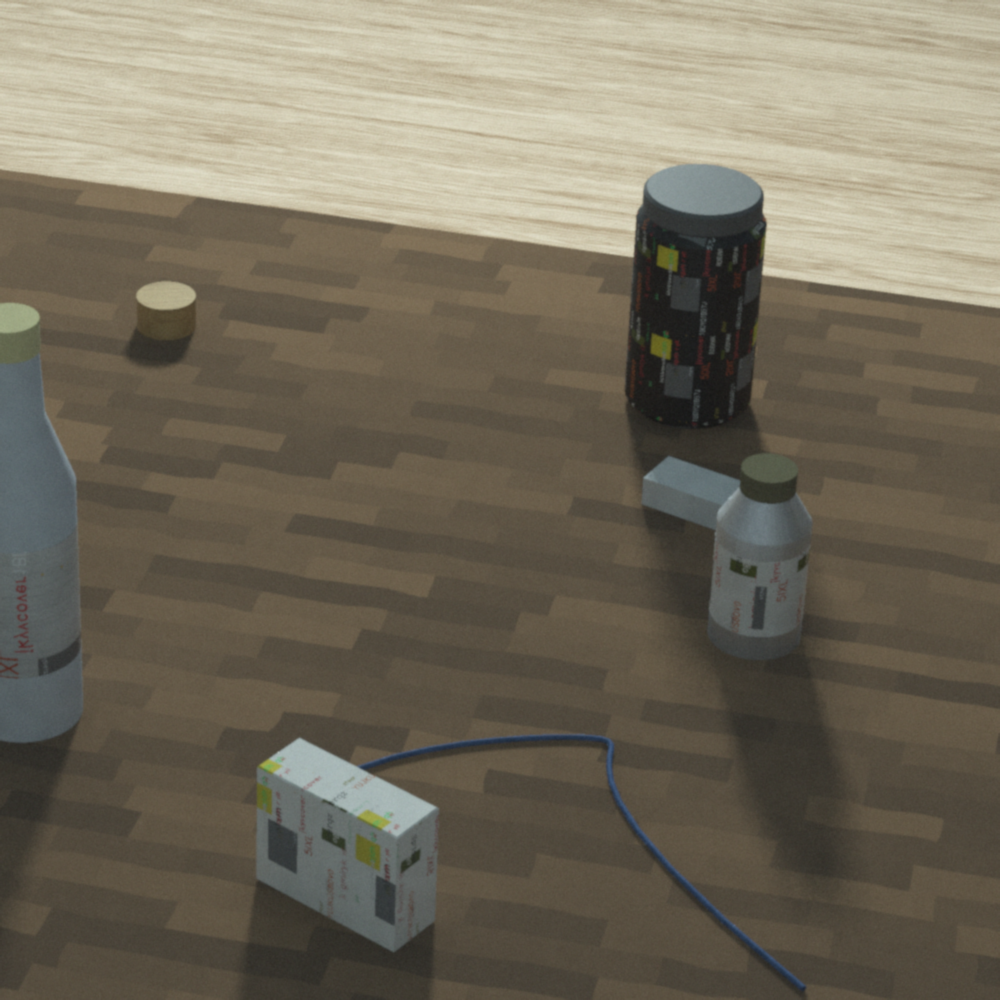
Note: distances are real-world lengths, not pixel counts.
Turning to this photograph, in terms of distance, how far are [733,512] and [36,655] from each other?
374mm

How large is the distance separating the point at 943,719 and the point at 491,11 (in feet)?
9.43

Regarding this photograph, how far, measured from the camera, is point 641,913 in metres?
1.61

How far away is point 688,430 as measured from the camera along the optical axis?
2003 millimetres

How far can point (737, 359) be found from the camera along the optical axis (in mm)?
1984

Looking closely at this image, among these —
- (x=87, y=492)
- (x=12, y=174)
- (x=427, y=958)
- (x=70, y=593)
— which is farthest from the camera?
(x=12, y=174)

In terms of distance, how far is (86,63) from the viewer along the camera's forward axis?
4322mm

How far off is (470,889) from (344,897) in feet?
0.23

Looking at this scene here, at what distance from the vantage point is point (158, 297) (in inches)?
81.63

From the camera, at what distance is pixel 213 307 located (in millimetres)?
2110

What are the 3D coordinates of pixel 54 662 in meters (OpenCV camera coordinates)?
(-0.226, 0.082, 1.691)

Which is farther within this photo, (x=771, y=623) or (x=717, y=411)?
(x=717, y=411)

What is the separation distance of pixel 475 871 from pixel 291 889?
92 mm

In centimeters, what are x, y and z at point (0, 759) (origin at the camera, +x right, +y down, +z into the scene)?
(-25.4, 13.2, 169.6)

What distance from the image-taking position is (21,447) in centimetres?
163.0

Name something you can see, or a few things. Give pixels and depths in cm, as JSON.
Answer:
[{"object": "block", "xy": [687, 491], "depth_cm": 191.0}, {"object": "cylinder", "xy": [166, 310], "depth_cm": 206.1}]

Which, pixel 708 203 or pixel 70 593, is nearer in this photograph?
pixel 70 593

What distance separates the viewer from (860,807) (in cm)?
169.0
